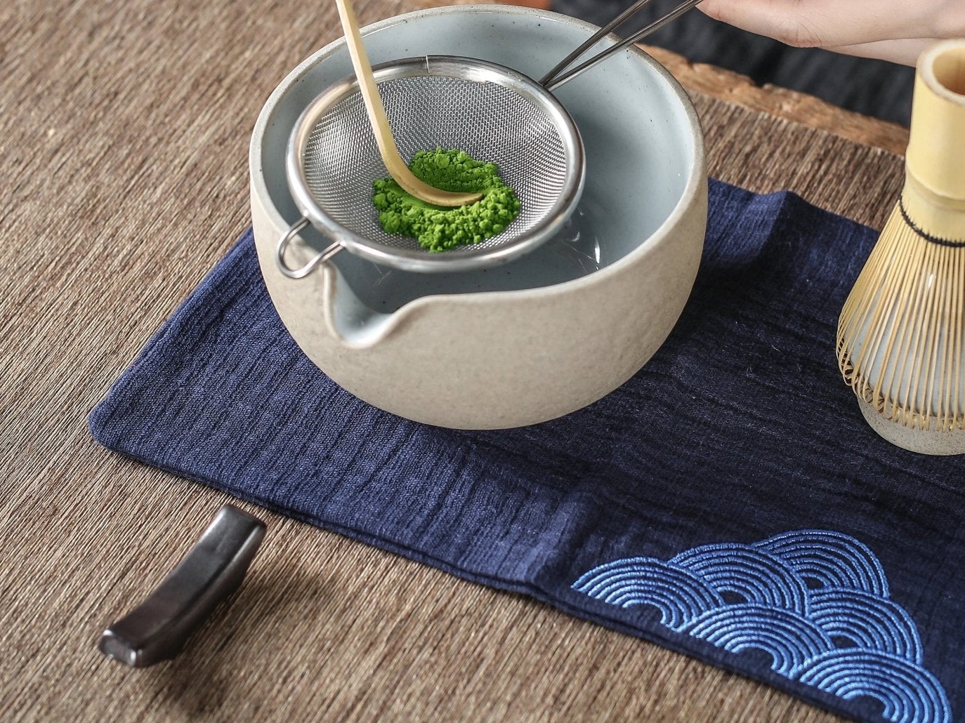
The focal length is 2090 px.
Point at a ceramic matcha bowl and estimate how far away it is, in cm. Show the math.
Location: (529, 297)
Endpoints: (293, 337), (701, 152)
Size in pixels = √((701 − 293)² + (337 − 152)²) = 448 px
Physical size ≈ 11.3 cm
Distance from the camera = focal length × physical size / size in pixels = 2090 × 11.3 / 448 = 52.7 cm
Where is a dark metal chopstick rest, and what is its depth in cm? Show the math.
Location: (186, 592)
Endpoints: (121, 661), (255, 519)
Size in pixels = √((255 − 121)² + (661 − 519)²) = 195 px
Physical size ≈ 4.8 cm
Distance from the camera = focal length × physical size / size in pixels = 2090 × 4.8 / 195 = 51.4 cm
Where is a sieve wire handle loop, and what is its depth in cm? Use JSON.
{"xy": [624, 17], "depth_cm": 56.6}
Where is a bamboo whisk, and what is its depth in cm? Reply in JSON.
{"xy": [951, 268], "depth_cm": 51.3}
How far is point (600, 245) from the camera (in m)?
0.586
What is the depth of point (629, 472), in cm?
55.0
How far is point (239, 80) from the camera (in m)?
0.665
